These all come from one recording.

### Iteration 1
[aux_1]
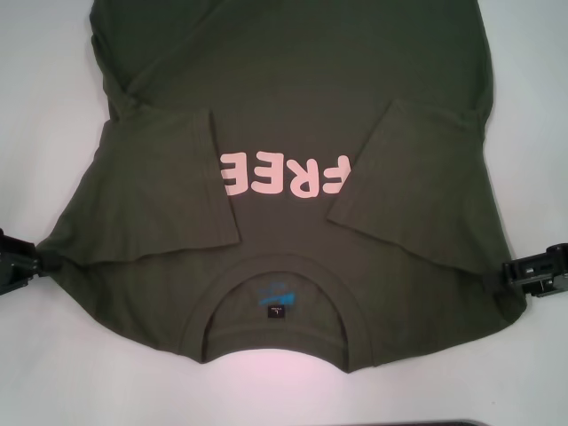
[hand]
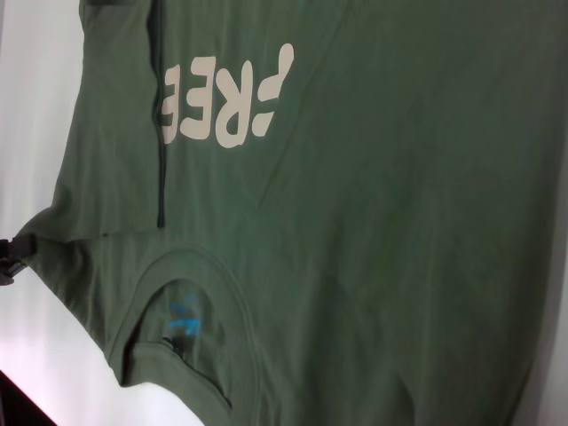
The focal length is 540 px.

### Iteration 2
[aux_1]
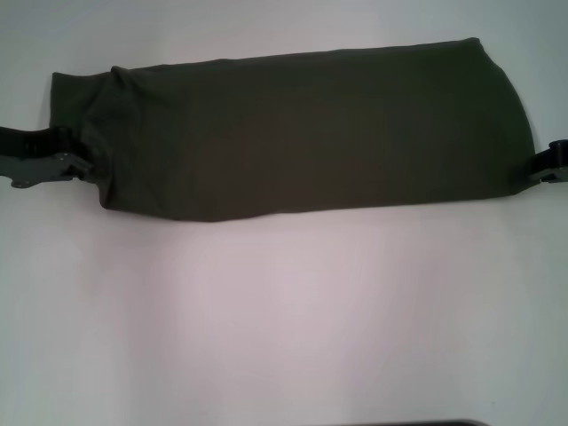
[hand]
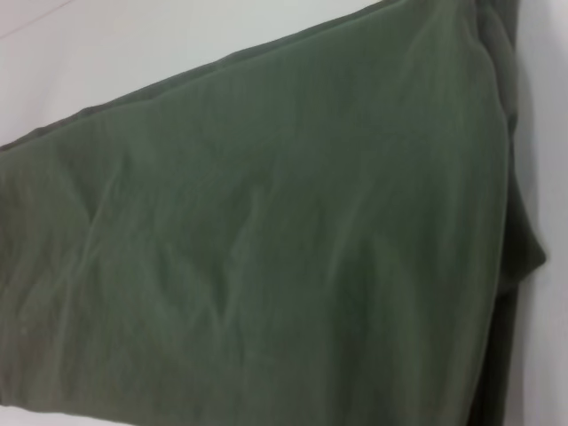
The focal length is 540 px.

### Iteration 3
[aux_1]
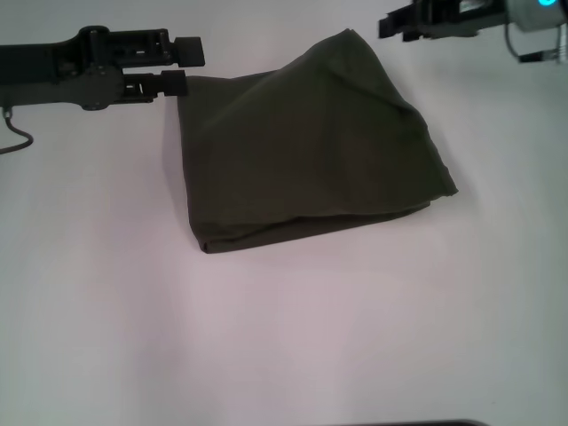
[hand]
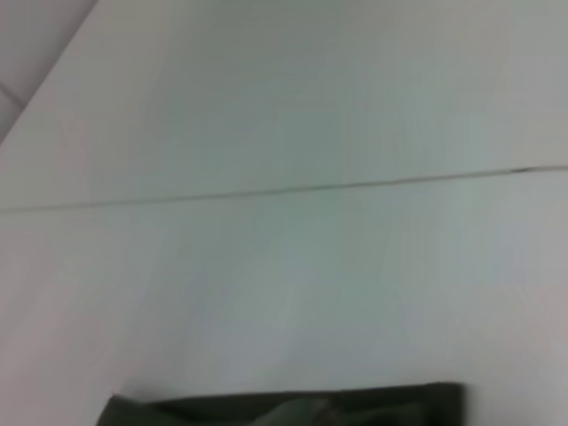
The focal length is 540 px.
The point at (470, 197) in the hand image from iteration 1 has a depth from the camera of 21 cm.
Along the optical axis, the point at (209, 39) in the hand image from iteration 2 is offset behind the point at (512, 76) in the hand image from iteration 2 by 15 cm.
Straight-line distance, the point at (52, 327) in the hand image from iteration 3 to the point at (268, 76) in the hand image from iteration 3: 31 cm.
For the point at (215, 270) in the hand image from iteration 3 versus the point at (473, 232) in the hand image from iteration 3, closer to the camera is the point at (473, 232) in the hand image from iteration 3.
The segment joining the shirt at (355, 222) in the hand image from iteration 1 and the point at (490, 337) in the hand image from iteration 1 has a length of 8 cm.
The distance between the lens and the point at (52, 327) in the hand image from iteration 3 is 48 cm.
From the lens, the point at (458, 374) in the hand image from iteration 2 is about 21 cm away.
